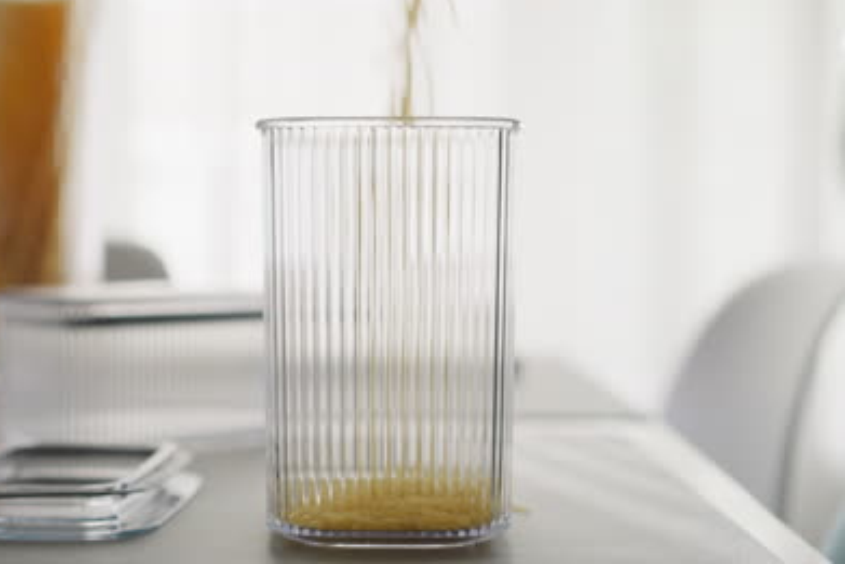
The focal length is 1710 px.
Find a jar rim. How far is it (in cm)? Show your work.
Location: (390, 122)
Edges: (256, 124), (519, 122)
Size in pixels = sqrt((519 - 256)^2 + (124 - 122)^2) = 263 px
Physical size ≈ 10.3 cm
Depth = focal length * physical size / size in pixels = 1710 * 10.3 / 263 = 67.0 cm
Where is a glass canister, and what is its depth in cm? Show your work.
Location: (390, 327)
Edges: (390, 119), (390, 543)
Size in pixels = 543 - 119 = 424 px
Physical size ≈ 16.9 cm
Depth = focal length * physical size / size in pixels = 1710 * 16.9 / 424 = 68.2 cm
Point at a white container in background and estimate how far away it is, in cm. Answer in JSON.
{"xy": [128, 364], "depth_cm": 89.9}
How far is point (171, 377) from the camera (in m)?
0.91
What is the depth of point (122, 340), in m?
0.90
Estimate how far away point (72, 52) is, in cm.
122.4
